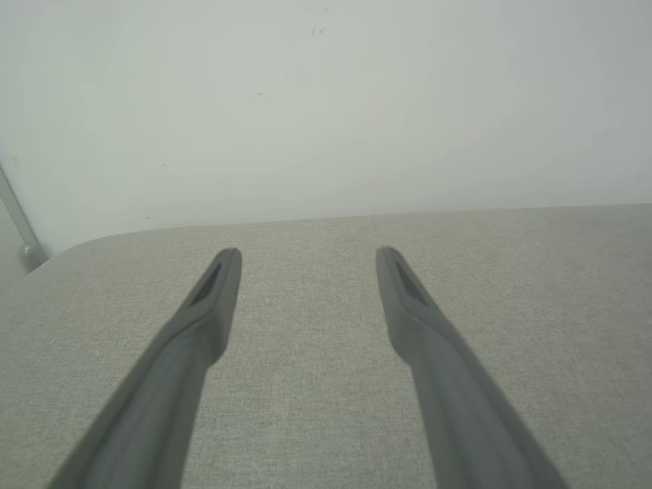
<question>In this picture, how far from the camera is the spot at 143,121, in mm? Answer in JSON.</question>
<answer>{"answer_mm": 617}</answer>
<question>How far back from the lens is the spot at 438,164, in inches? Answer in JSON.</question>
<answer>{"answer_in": 25.6}</answer>
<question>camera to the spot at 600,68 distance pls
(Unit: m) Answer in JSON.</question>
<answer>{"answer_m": 0.562}</answer>
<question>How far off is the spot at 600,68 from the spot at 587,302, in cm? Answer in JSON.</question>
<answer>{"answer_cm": 50.7}</answer>
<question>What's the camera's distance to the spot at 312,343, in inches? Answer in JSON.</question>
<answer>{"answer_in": 10.9}</answer>
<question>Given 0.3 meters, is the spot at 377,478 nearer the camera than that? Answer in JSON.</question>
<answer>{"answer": true}</answer>
